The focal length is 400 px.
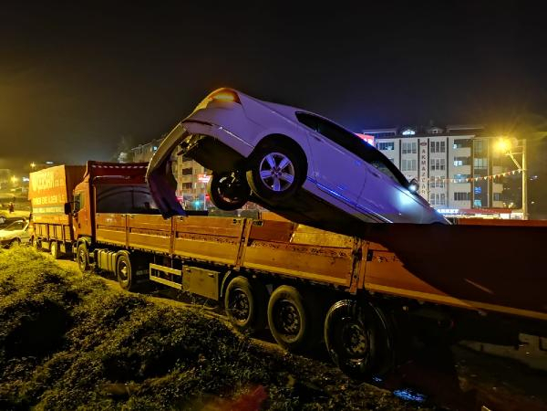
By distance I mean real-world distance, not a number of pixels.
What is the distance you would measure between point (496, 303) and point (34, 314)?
18.3 ft

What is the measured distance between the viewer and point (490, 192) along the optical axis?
2151 inches

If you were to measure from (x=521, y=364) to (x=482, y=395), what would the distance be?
1240 mm

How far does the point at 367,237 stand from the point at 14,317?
4.70m

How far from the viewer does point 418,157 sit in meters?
55.8

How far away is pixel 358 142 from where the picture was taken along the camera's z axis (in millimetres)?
5480

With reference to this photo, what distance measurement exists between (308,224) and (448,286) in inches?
79.3

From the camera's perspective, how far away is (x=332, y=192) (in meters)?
4.88

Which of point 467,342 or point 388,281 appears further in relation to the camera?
point 467,342

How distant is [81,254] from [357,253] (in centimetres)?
1028

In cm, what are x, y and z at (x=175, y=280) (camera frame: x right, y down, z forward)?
(-201, 154, 816)

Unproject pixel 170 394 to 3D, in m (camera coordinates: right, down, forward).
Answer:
(-0.90, 1.64, 3.47)

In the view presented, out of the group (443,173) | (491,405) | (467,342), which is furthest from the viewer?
(443,173)

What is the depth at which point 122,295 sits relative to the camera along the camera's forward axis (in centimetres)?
654

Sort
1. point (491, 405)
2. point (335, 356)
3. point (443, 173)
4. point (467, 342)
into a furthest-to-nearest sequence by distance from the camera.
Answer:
point (443, 173), point (467, 342), point (335, 356), point (491, 405)

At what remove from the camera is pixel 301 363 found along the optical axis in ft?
16.8

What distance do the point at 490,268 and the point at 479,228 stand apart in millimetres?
361

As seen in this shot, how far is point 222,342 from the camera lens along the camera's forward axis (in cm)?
477

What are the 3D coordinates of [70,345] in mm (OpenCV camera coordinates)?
(-2491, 1719, 4895)

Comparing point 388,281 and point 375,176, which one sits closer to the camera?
point 388,281

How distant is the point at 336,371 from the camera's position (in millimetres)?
4898

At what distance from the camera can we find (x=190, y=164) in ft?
231

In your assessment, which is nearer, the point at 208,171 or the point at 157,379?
the point at 157,379
